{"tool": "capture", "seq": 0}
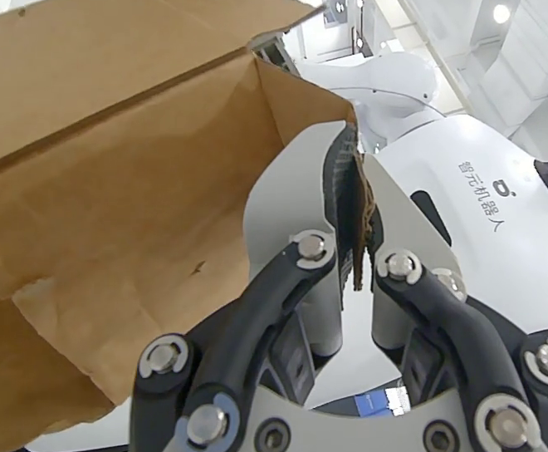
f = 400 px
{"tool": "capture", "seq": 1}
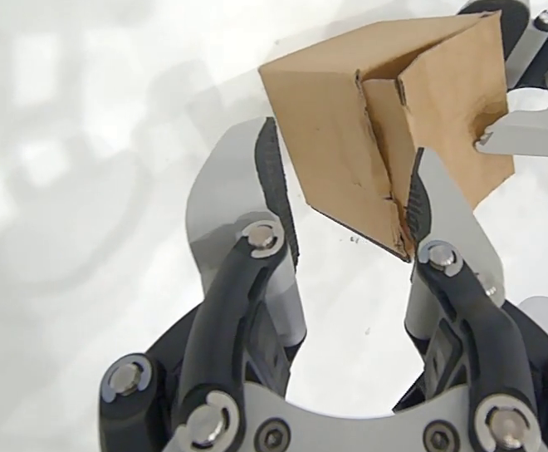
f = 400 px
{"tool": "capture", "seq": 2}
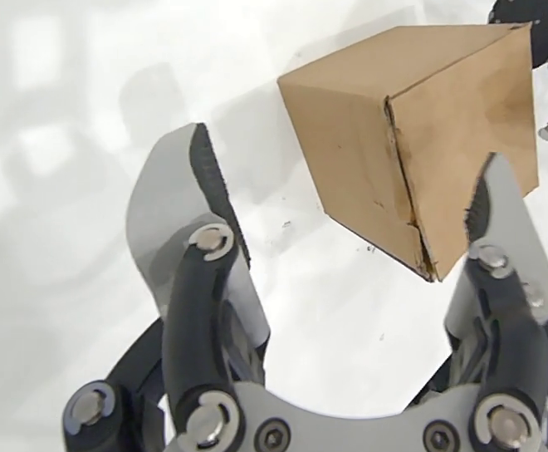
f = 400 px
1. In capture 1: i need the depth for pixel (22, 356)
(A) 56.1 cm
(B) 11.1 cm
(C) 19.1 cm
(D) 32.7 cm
C
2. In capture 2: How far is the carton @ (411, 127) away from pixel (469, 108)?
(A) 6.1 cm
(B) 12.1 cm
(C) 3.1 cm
C
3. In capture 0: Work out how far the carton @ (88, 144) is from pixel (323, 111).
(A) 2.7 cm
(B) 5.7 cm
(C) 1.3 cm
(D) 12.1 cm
B
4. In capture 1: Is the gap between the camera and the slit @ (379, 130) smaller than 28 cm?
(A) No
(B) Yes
B
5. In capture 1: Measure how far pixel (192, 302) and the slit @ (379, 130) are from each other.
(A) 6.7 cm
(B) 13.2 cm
B
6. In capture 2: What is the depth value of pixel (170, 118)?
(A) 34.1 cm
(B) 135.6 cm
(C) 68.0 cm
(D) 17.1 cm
D
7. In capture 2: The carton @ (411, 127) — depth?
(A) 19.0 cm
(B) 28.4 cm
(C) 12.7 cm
C
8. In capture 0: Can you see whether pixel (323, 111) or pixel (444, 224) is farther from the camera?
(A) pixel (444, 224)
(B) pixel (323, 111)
A
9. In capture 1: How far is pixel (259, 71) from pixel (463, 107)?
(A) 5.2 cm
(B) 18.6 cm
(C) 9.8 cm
C
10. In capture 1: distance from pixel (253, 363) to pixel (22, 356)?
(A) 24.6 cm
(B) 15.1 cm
B
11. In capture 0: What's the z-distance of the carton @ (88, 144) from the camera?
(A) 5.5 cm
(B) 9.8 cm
B
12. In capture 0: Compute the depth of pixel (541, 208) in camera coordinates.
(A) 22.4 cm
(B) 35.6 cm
B
